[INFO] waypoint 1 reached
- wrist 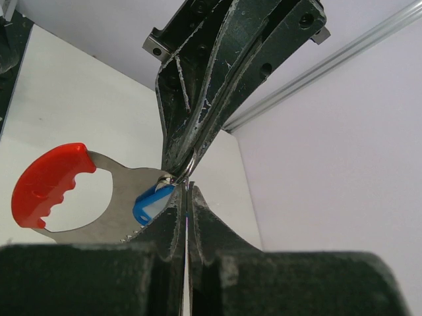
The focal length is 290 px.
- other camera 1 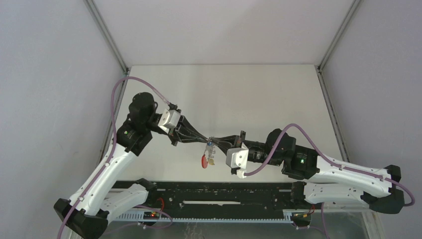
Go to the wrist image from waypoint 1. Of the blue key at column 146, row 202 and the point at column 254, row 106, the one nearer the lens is the blue key at column 146, row 202.
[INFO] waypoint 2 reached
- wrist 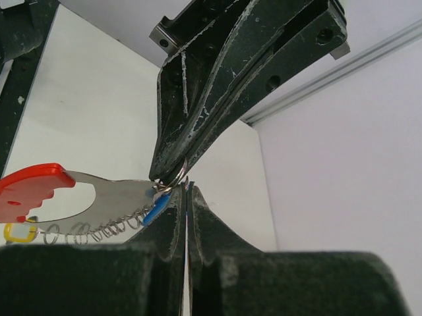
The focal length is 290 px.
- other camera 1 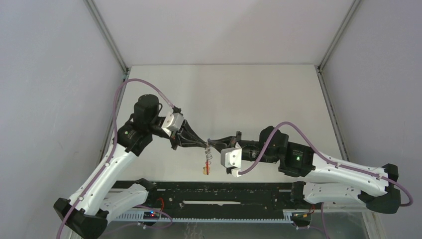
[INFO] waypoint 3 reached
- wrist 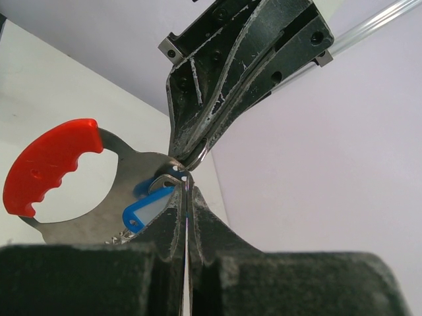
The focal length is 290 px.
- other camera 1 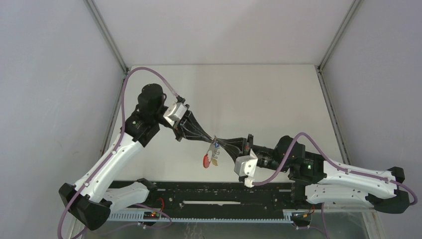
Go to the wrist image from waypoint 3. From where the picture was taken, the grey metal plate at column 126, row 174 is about 159 millimetres away.
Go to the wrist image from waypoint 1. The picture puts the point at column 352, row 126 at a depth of 785 millimetres.
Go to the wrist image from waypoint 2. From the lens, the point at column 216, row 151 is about 785 millimetres away.
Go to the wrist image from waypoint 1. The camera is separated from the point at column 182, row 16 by 184 millimetres.
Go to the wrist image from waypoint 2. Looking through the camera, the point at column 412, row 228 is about 642 millimetres away.
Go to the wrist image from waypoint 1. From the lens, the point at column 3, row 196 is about 381 millimetres away.
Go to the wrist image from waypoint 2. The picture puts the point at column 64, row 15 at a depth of 556 millimetres.
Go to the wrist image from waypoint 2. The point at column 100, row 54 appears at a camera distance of 592 millimetres.
